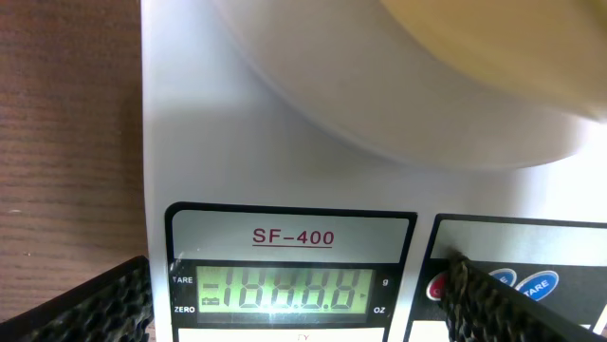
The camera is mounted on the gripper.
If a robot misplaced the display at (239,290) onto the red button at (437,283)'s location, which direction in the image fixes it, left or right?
left
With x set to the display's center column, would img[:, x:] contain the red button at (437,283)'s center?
yes
